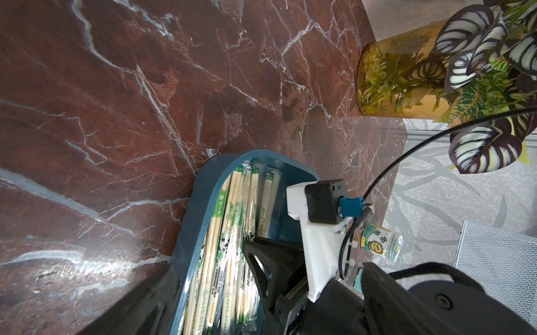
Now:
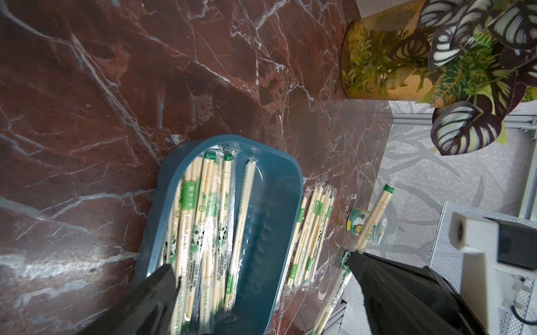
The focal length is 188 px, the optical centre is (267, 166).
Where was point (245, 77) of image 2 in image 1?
[270, 97]
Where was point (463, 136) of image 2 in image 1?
[482, 156]
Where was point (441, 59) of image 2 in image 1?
[458, 82]
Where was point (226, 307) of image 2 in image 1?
[248, 316]
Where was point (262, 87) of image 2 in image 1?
[285, 106]
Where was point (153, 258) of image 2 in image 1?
[193, 261]
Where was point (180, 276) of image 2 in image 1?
[206, 281]
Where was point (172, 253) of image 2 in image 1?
[200, 258]
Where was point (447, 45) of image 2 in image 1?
[464, 70]
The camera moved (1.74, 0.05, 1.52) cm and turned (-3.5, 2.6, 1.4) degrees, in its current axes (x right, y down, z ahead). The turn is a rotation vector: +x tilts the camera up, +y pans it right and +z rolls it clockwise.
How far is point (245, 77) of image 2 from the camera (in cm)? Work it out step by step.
Same point in image 1: (270, 97)
Lens distortion: small
Corrected for the turn = (270, 97) rotated by (3.5, -2.6, -1.4) degrees = (260, 84)
Parallax in x = 260 − 245 = 15 px
Pixels from centre = 260 − 267 = -7 px
Depth = (focal length × move right − pixels from centre × move ahead) / parallax = (188 × 1.74 − (-7) × 1.52) / 15 = (327.12 − (-10.64)) / 15 = 337.76 / 15 = 22.5 cm
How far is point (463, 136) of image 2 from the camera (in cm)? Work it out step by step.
Same point in image 1: (482, 156)
Lens distortion: small
Corrected for the turn = (482, 156) rotated by (3.5, -2.6, -1.4) degrees = (464, 140)
Parallax in y = 140 − 136 = 4 px, too small to triangulate
Depth ≈ 24.0 cm
